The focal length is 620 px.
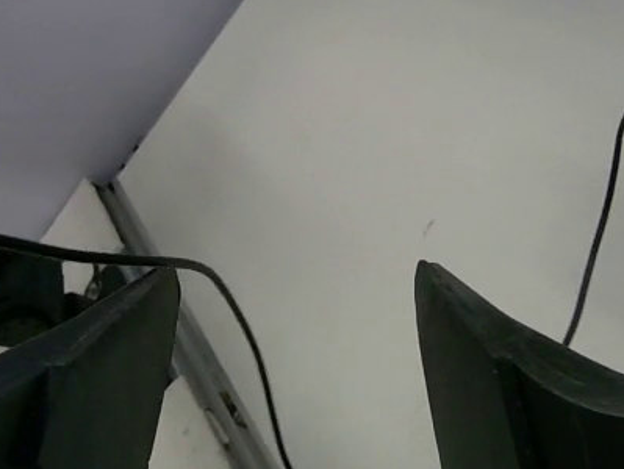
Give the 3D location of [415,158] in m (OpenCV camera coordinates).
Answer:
(0.074, -0.054, 0.440)

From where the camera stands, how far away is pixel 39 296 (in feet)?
1.647

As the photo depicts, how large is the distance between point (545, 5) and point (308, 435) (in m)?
0.330

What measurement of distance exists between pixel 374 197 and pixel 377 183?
11 mm

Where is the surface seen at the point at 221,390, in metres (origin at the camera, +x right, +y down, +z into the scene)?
(-0.070, 0.119, 0.483)

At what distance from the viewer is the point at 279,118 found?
22.54 inches

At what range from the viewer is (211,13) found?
771 mm

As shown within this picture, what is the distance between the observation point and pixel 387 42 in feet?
1.672

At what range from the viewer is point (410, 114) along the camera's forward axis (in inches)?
18.06

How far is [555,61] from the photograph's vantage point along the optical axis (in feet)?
1.279

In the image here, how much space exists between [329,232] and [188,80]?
35.7 cm

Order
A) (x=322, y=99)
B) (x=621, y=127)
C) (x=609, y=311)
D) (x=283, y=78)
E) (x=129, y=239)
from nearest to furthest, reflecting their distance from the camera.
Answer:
1. (x=609, y=311)
2. (x=621, y=127)
3. (x=322, y=99)
4. (x=283, y=78)
5. (x=129, y=239)

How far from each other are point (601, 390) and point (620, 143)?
1.004ft

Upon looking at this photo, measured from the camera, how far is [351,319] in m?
0.423

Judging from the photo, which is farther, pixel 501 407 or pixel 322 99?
pixel 322 99

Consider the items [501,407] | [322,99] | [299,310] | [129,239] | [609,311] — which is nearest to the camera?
[501,407]

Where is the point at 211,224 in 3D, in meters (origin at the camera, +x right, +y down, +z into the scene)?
(-0.093, -0.010, 0.578)

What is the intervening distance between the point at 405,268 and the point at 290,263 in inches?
4.33

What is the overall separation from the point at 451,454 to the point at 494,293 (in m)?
0.257

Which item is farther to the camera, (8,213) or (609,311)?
(8,213)

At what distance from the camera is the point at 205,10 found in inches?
30.18

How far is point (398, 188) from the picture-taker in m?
0.440

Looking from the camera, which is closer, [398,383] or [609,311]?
[609,311]
